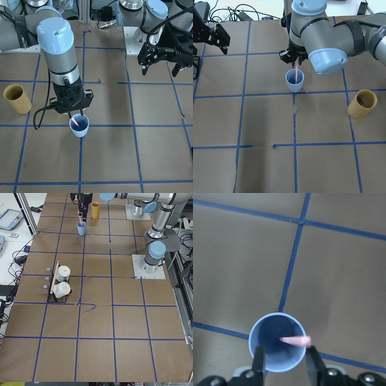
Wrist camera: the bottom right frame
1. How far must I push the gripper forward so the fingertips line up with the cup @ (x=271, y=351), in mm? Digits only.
149
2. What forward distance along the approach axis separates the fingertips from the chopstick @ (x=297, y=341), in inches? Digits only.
5.2
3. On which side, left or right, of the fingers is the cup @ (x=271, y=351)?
left
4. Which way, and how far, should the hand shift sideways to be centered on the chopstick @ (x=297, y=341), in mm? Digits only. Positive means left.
-29
